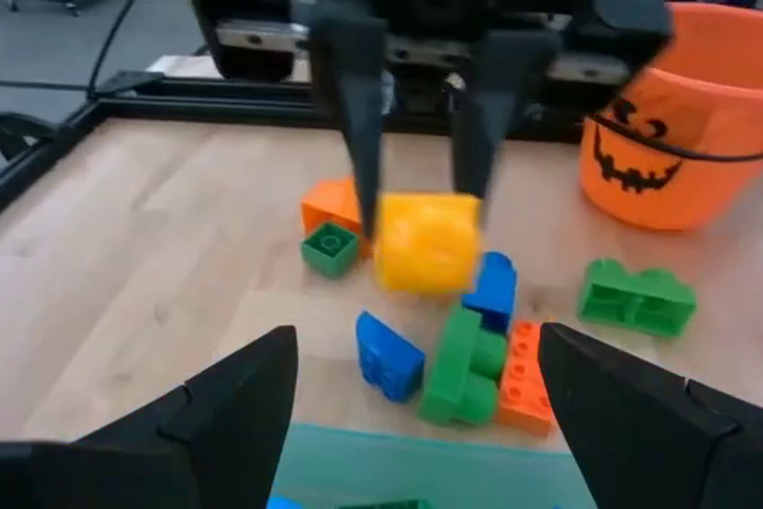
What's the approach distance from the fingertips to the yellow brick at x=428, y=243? 3.1cm
